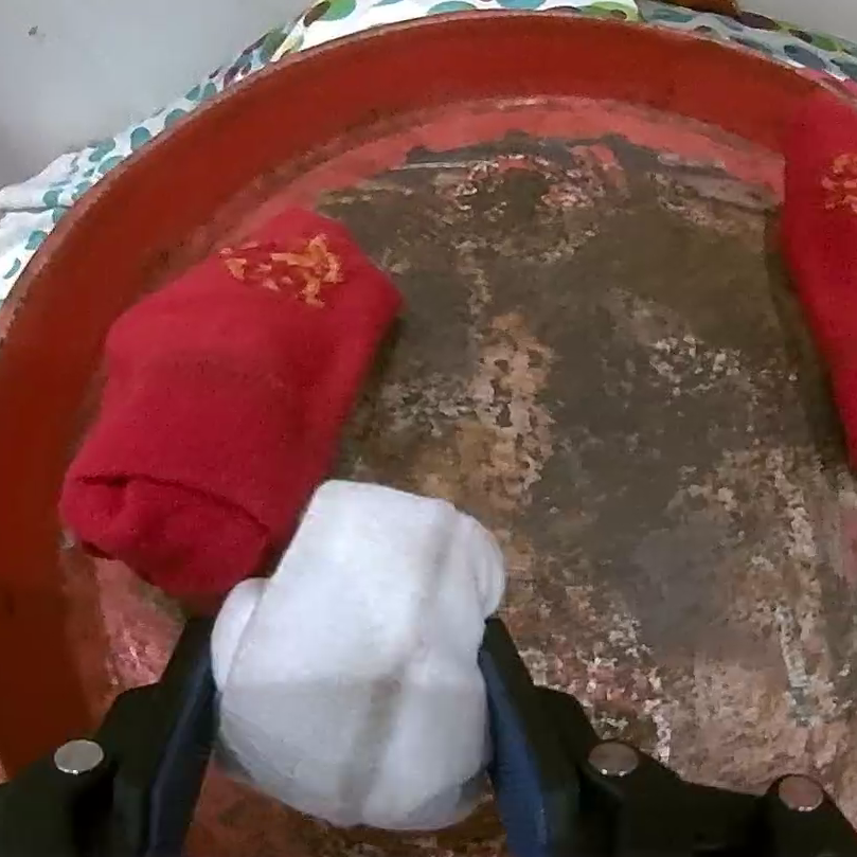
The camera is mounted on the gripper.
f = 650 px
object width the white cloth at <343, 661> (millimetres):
41
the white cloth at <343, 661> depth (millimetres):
90
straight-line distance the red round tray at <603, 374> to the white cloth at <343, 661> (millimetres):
108
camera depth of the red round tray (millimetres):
159
